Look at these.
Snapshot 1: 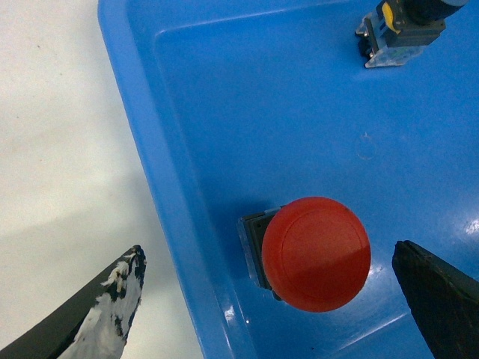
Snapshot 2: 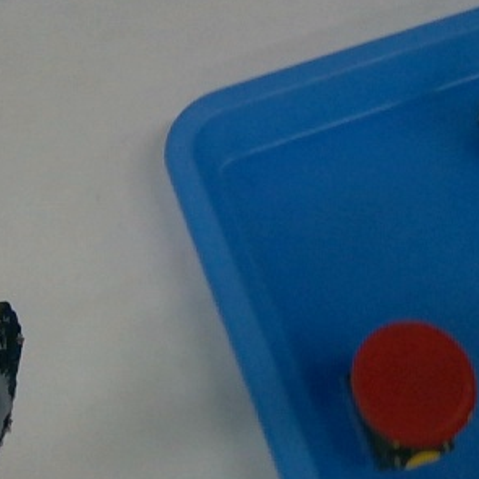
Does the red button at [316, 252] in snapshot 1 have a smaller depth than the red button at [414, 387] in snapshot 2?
yes
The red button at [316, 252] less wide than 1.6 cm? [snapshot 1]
no
